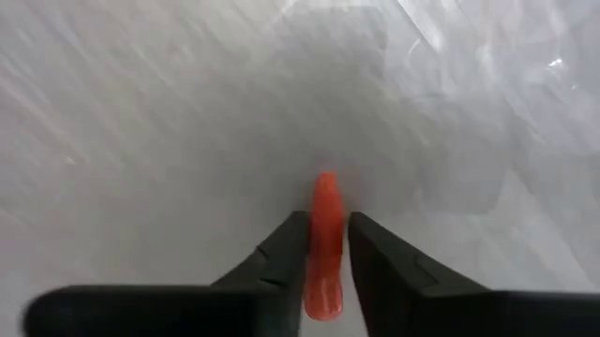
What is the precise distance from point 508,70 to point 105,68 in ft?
0.394

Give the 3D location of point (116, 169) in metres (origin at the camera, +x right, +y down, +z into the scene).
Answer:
(-0.064, 0.000, 0.106)

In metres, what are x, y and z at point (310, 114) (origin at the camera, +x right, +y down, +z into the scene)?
(0.004, -0.017, 0.094)

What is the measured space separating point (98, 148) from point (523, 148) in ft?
0.451

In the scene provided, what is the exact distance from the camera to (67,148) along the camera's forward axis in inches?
4.13

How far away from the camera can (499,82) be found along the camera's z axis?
0.086 meters

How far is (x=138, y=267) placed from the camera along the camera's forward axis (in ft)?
0.393

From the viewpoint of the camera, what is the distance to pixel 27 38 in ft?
0.307

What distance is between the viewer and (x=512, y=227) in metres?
0.101

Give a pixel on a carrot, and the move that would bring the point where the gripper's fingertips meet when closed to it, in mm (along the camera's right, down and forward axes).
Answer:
[324,243], offset (-2, 6, -10)

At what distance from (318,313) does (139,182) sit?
0.077 metres

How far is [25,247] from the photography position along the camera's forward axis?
0.121 metres

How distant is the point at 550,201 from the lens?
97mm

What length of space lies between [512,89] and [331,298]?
0.084 metres

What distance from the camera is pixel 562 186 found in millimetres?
95
